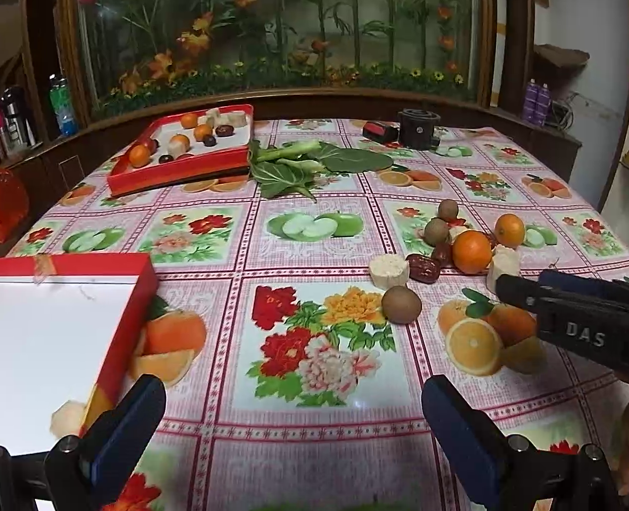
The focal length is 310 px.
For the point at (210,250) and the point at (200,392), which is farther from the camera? point at (210,250)
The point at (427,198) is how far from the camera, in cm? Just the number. 33.8
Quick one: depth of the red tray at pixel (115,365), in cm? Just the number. 14.4
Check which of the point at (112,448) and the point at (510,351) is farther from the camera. point at (510,351)
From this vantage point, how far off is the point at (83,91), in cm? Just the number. 94.4
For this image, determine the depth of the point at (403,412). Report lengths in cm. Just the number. 14.7
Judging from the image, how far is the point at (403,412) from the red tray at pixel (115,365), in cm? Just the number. 16.3
